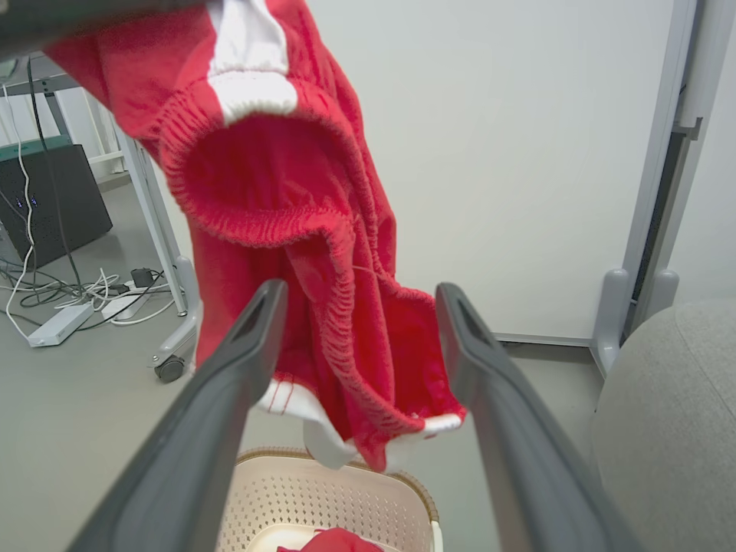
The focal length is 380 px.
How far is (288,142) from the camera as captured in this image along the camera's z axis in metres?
0.106

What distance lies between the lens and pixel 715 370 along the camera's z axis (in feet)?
1.044

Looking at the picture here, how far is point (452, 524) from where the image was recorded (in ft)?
1.784

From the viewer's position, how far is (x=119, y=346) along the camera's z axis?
39.91 inches

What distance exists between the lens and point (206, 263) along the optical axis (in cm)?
12.8

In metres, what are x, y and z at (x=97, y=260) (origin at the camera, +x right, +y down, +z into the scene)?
(-1.219, -0.071, 1.642)

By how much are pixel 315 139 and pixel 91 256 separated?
2.022 meters

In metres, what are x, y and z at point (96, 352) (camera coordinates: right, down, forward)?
(-0.743, 0.209, 0.997)

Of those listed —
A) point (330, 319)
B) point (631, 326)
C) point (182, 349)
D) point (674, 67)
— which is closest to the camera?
point (330, 319)

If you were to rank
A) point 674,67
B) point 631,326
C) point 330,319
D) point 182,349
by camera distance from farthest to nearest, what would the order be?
point 182,349, point 631,326, point 674,67, point 330,319

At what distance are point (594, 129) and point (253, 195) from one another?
0.646 meters

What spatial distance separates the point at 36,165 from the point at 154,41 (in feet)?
6.609

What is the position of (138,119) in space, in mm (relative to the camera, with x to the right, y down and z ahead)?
(-68, -46, 107)

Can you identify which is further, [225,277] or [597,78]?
[597,78]

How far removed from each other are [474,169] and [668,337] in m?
0.390

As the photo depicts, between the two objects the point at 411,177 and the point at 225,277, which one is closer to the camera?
the point at 225,277

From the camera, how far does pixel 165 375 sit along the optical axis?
85.7 cm

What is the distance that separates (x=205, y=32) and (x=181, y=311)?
3.843 ft

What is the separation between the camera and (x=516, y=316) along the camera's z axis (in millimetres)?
773

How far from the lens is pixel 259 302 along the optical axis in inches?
3.63

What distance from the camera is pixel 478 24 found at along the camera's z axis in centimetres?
55.3

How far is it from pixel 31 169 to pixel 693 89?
2.155 meters
